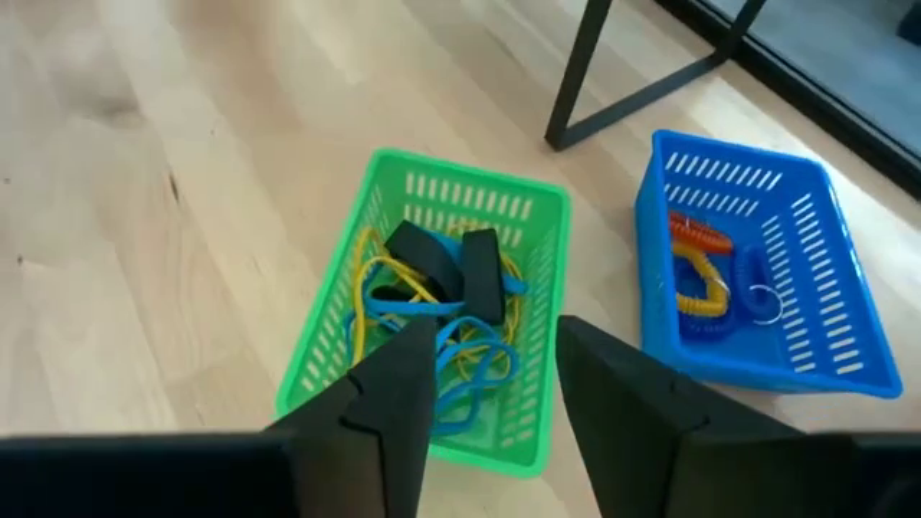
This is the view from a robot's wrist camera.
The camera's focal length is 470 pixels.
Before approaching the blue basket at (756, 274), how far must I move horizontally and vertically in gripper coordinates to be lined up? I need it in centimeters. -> right 18.5 cm / down 6.2 cm
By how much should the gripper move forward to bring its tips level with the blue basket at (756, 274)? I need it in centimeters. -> 18.7 cm
